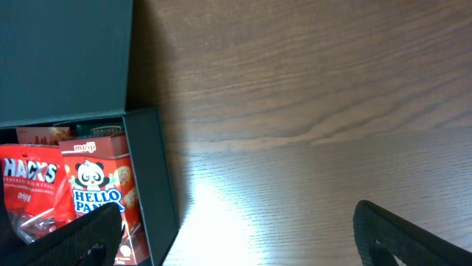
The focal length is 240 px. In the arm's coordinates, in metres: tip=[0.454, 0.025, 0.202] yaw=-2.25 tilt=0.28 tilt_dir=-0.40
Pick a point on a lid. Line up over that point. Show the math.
Lid: at (64, 37)
Spot straight below the gripper: (247, 132)
Offset right in the picture: about -0.202 m
Offset up in the picture: about 0.110 m
Picture right, in the arm's axes = (cos(yaw), sin(yaw)) = (cos(-2.25), sin(-2.25)) = (-0.628, -0.778)
Picture up, in the arm's axes = (-sin(yaw), cos(yaw)) = (0.778, -0.628)
Move = offset right * picture right + offset up * picture up = -0.202 * (-0.628, -0.778) + 0.110 * (0.778, -0.628) = (0.212, 0.088) m
New position = tip + move = (0.454, 0.025) + (0.212, 0.088) = (0.666, 0.113) m
Distance to move = sqrt(0.212^2 + 0.088^2) = 0.230 m
Lined up to begin with (within 0.02 m)? 0.230 >= 0.02, so no
